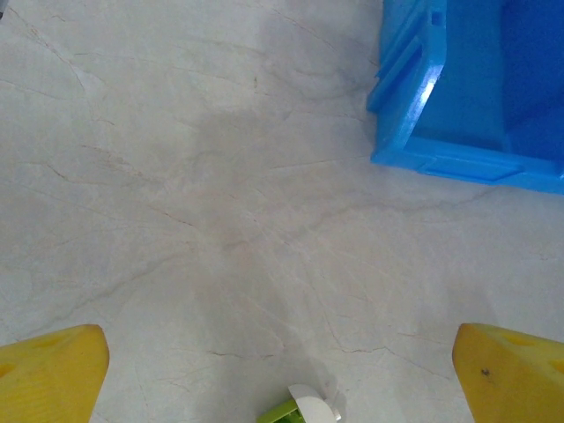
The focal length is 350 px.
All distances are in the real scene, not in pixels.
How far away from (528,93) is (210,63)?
0.287m

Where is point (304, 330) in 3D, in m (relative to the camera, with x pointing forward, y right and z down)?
(0.273, 0.022, 0.093)

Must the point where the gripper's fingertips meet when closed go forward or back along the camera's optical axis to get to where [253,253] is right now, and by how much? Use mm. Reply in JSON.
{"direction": "forward", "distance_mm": 188}

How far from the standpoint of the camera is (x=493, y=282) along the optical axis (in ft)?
0.989

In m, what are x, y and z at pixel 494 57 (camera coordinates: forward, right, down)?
(0.346, 0.221, -0.157)

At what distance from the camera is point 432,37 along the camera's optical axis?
20.9 centimetres

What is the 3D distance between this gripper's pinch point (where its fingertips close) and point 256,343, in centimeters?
18.7

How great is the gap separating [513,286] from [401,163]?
0.507 ft

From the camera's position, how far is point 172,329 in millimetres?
261

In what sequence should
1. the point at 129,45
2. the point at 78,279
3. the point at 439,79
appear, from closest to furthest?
the point at 78,279 < the point at 129,45 < the point at 439,79

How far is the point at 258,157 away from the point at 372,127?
0.360 ft

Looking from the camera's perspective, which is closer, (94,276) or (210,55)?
(94,276)

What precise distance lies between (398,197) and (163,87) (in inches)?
8.98

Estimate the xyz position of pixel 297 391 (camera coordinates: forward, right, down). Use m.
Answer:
(0.254, 0.015, 0.132)

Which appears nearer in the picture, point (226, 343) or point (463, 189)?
point (226, 343)

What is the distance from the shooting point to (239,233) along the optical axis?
11.12 inches

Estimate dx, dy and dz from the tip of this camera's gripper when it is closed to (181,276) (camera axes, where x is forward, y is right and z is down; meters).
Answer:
(0.177, -0.075, 0.014)

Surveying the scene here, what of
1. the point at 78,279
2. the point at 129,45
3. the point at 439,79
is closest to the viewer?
the point at 78,279

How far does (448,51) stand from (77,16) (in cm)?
35.1

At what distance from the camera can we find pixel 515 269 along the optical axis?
0.307 meters

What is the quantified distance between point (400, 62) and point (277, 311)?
207 millimetres

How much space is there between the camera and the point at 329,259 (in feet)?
0.943

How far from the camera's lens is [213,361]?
10.24 inches

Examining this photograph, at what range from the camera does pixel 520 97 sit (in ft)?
1.038

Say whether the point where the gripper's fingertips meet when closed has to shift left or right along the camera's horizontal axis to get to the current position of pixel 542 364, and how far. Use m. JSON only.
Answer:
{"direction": "right", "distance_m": 0.051}

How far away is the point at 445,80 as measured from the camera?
33.5 centimetres

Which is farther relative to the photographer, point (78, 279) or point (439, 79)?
point (439, 79)
